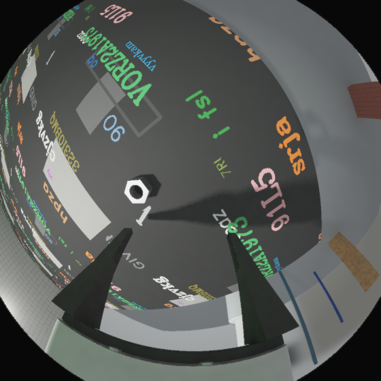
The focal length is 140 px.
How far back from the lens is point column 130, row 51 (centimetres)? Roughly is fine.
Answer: roughly 7 cm
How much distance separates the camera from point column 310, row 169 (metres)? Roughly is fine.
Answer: roughly 0.10 m
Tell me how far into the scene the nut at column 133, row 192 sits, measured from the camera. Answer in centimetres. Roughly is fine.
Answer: roughly 11 cm
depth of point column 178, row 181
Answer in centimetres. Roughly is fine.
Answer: roughly 11 cm
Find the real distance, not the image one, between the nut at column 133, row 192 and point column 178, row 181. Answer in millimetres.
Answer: roughly 40 mm
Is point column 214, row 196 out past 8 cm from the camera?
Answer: yes
